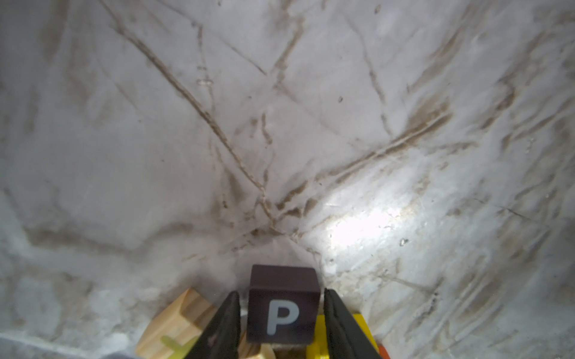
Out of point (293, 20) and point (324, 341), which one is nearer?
point (293, 20)

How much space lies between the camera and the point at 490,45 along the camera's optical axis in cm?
7.5

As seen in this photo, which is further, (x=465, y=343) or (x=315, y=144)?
(x=465, y=343)

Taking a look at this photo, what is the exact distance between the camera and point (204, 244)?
0.297 feet

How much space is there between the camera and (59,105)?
0.238 ft

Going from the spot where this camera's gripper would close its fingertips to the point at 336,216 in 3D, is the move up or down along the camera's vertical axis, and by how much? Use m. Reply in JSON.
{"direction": "up", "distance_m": 0.038}

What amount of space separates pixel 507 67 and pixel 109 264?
18.2cm

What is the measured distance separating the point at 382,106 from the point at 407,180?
0.106 feet

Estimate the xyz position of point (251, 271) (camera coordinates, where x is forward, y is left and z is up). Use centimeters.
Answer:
(9.0, 1.4, -3.6)

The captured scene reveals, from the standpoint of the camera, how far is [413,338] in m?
0.114

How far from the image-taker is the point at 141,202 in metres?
0.084

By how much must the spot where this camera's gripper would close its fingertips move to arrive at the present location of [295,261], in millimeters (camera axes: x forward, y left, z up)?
(0, -5, 17)

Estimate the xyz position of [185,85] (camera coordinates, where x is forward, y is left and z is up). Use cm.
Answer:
(7.3, 3.6, 3.4)

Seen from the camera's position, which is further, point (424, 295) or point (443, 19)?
point (424, 295)

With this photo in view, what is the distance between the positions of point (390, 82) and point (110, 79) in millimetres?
102

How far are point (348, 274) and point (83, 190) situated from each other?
0.121 meters

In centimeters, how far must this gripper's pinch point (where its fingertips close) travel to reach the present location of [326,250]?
3.0

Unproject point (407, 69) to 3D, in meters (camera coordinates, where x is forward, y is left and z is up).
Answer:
(0.076, -0.047, 0.041)

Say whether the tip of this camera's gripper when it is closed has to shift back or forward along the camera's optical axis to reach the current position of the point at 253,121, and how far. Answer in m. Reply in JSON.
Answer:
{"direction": "back", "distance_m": 0.017}

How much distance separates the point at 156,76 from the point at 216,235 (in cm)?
6.2

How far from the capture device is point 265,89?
7.5 centimetres

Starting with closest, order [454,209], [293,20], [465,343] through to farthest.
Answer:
[293,20], [454,209], [465,343]

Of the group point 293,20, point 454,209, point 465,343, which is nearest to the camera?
point 293,20

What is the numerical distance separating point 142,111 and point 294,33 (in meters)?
0.061

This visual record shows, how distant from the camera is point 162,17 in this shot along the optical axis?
6.7 cm

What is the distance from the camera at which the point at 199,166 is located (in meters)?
0.081

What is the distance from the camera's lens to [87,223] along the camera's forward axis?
85 mm
